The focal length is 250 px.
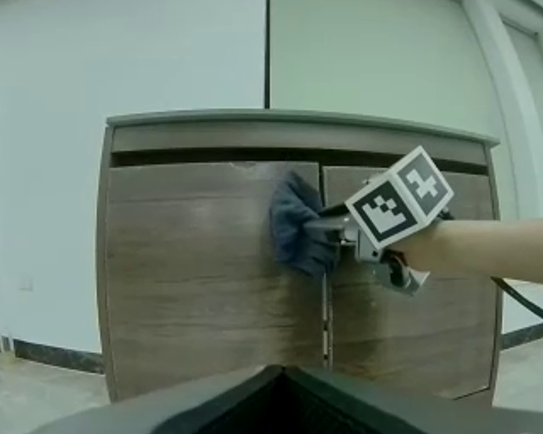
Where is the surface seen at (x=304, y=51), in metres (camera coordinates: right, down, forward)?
(0.175, -0.899, 1.265)

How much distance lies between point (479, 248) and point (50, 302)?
4.345ft

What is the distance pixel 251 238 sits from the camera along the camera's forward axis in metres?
0.392

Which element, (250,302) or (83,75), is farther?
(83,75)

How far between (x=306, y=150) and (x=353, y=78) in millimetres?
1102

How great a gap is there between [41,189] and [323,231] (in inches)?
47.88

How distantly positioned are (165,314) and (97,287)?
4.97 inches

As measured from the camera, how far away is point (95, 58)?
101.0 centimetres

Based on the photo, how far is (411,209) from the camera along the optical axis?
0.733ft

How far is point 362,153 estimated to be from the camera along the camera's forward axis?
1.391 feet

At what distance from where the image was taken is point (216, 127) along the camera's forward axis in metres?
0.414

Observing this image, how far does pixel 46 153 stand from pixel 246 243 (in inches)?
45.58

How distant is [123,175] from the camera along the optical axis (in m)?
0.392

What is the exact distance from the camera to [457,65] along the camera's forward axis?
1.295 meters

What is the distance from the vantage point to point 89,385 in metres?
0.697

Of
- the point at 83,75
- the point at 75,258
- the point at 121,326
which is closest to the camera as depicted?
the point at 121,326

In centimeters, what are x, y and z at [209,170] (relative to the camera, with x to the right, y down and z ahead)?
(-9.9, -7.6, 40.4)

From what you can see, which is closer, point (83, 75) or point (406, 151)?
point (406, 151)

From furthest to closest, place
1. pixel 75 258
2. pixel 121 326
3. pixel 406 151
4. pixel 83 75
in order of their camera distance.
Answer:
pixel 83 75 > pixel 75 258 > pixel 406 151 > pixel 121 326

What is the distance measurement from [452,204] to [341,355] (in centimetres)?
33.7

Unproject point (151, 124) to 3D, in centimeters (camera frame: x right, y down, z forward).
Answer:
(-20.4, -16.2, 40.9)

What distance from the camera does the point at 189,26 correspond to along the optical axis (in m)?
1.060
